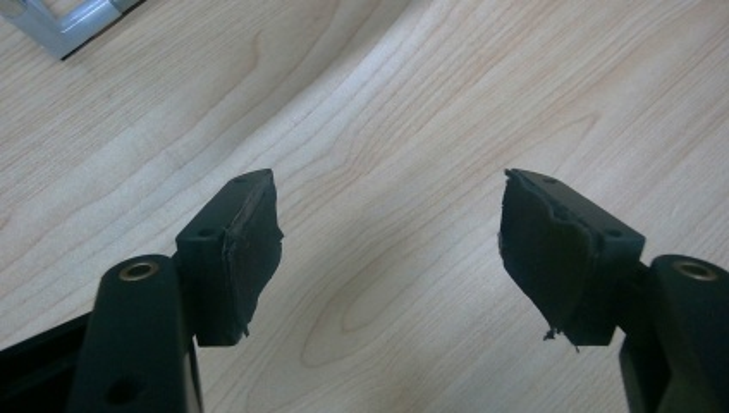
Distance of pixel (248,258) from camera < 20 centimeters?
yes
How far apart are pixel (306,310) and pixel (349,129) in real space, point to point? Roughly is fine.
8 centimeters
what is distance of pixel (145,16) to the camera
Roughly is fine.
18 centimeters
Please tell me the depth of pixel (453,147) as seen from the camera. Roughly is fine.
17 centimeters
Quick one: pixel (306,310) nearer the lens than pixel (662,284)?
no
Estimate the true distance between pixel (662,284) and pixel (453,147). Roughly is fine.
11 centimeters
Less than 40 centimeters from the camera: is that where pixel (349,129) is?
yes
